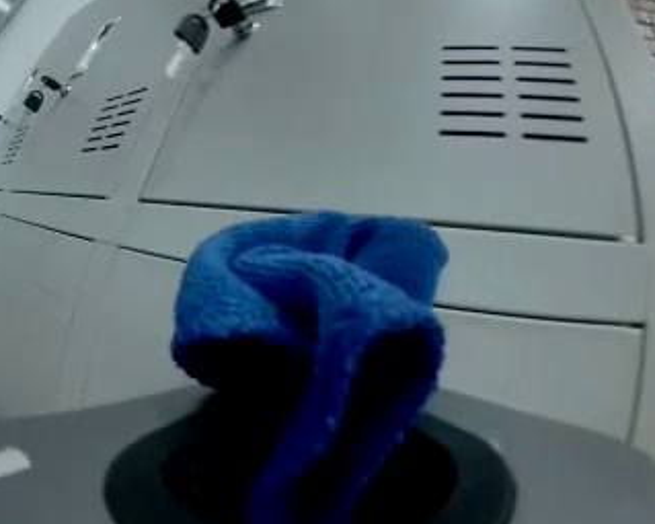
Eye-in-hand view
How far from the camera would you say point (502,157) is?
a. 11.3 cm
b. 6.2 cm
a

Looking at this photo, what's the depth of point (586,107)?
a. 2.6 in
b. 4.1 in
b

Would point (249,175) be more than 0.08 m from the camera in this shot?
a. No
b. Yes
b

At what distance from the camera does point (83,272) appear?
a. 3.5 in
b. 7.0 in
b

